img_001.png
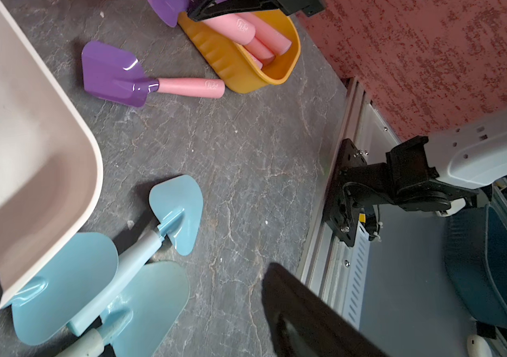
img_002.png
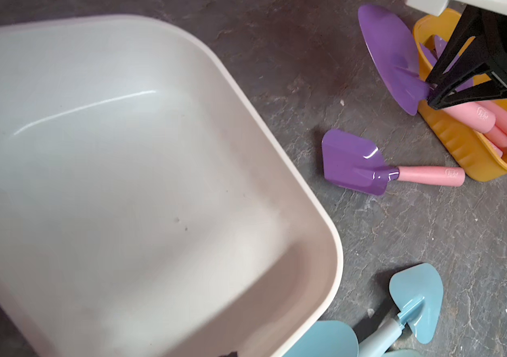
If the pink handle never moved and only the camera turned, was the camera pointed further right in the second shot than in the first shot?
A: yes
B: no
B: no
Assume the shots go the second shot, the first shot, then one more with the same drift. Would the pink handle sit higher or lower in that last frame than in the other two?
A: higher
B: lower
A: higher
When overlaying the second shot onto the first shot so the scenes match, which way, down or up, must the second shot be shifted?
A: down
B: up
B: up
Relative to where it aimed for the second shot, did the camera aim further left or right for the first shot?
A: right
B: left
A: right
